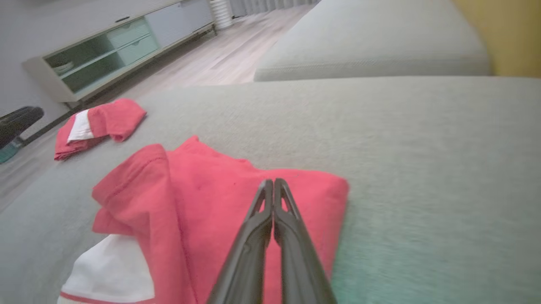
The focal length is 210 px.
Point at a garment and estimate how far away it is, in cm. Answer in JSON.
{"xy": [111, 119], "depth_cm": 35.6}
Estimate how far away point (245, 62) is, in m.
1.732
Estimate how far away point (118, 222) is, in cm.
17.3
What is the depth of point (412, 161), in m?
0.179
